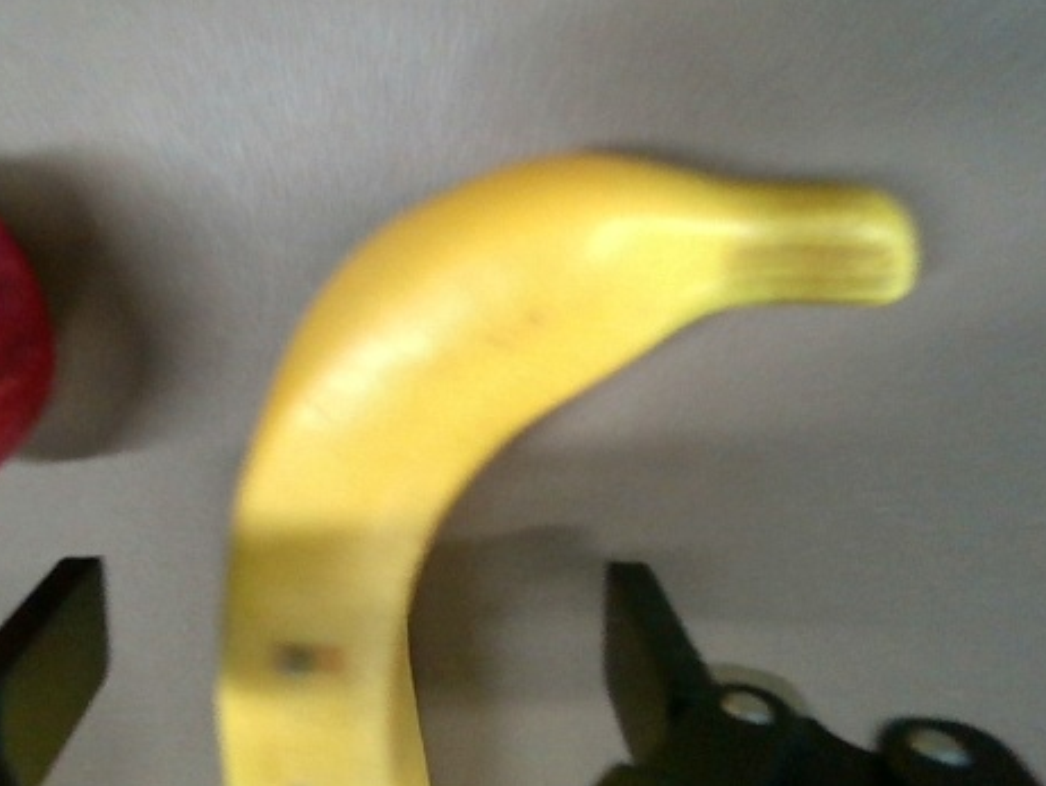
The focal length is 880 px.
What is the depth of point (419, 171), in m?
0.16
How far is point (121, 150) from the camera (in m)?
0.17
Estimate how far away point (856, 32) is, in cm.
13.4
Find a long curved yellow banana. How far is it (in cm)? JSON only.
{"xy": [517, 288], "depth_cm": 12.3}
